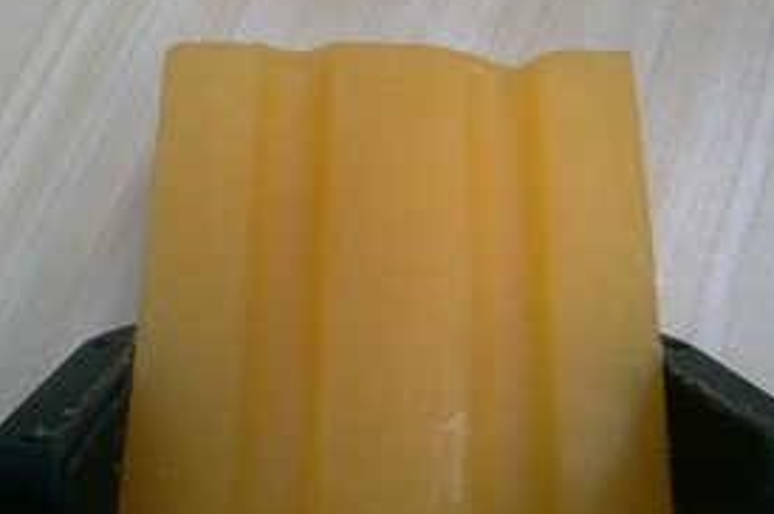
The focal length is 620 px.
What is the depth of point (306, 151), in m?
0.078
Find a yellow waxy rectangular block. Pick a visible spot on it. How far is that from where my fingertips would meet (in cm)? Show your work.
Where the fingertips would meet: at (377, 363), depth ≈ 11.4 cm
Yellow waxy rectangular block: at (391, 365), depth ≈ 7.2 cm
Ahead = object depth − fingertip depth = 7.2 − 11.4 = -4.2 cm
Right of the fingertips ≈ -0.2 cm
Down from the fingertips ≈ -0.2 cm
Total distance = √(ahead² + right² + down²) = √((-4.2)² + (-0.2)² + (-0.2)²) = 4.2 cm
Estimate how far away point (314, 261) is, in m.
0.075
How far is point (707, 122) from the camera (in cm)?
12.0
